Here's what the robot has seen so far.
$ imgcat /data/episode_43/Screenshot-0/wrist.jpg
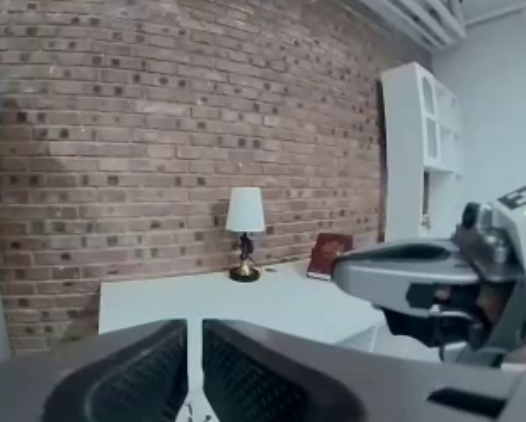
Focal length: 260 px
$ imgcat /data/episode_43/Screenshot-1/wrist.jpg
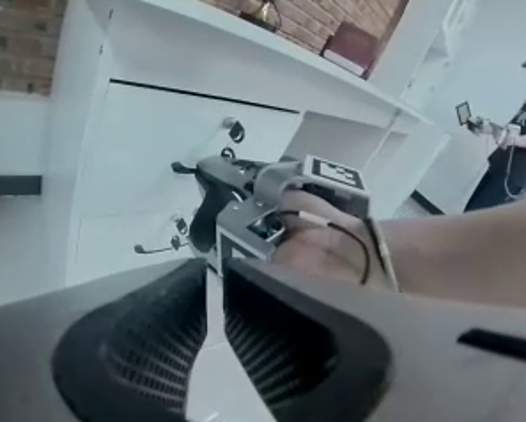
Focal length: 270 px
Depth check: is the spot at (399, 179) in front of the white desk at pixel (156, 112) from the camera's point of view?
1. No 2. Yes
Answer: 1
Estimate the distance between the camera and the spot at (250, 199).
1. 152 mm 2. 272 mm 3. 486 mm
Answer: 2
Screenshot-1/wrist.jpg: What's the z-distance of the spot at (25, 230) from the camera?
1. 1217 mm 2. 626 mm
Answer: 2
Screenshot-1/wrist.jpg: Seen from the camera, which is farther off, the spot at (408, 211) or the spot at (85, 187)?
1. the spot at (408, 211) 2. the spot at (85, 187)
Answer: 1
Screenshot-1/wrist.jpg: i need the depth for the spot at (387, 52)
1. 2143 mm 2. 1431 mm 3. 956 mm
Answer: 2
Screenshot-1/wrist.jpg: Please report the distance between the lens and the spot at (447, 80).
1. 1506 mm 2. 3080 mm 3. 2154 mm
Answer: 3
